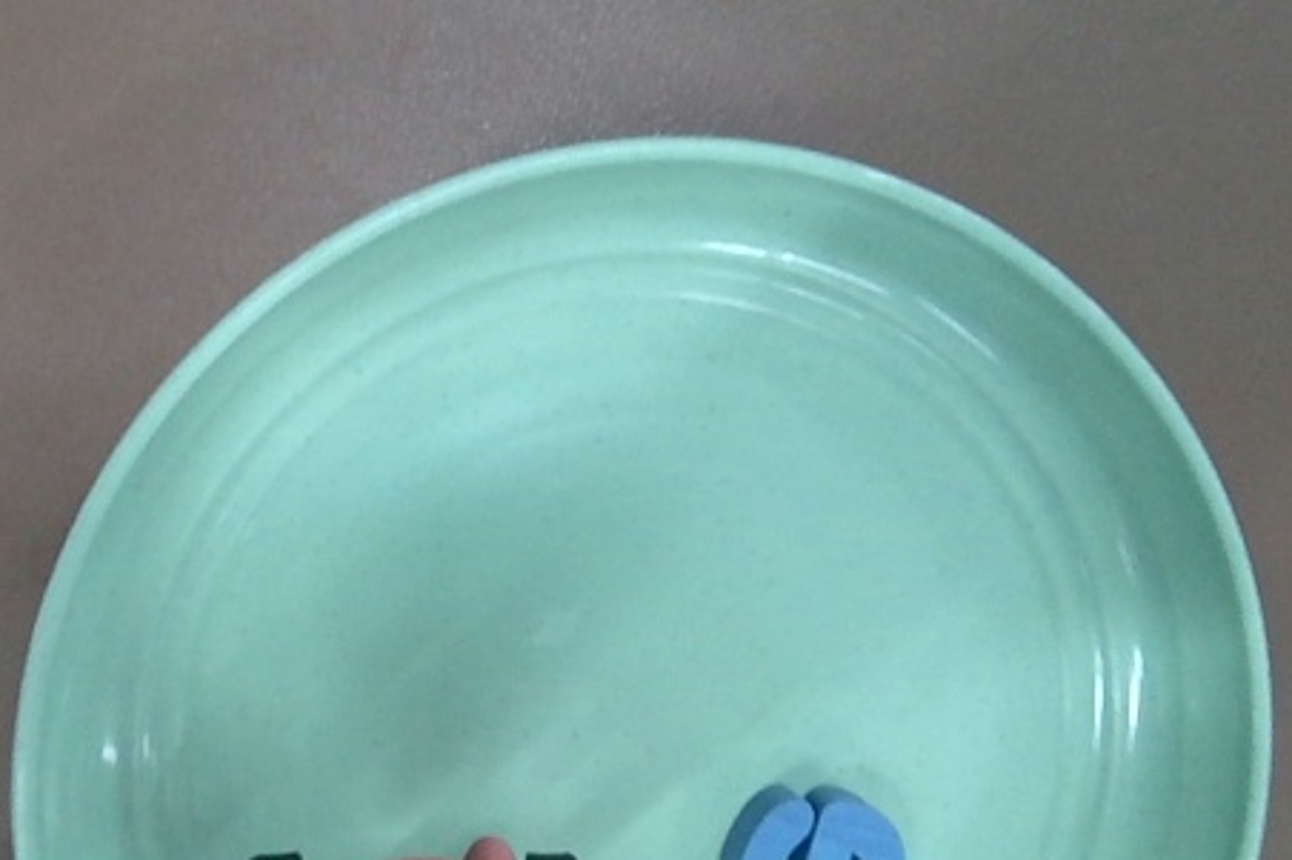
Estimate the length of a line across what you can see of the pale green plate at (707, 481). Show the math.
Physical size ≈ 18.9 cm
Edges: (68, 537), (1271, 710)
Size in pixels = √((1271 − 68)² + (710 − 537)²) = 1215 px
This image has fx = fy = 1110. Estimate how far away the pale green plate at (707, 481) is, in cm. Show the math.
Depth = focal length × physical size ÷ size in pixels = 1110 × 18.9 ÷ 1215 = 17.3 cm
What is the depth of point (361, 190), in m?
0.182
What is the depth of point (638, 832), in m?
0.193
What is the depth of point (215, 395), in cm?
16.1
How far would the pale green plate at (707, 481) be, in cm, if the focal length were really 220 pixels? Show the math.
Depth = focal length × physical size ÷ size in pixels = 220 × 18.9 ÷ 1215 = 3.4 cm
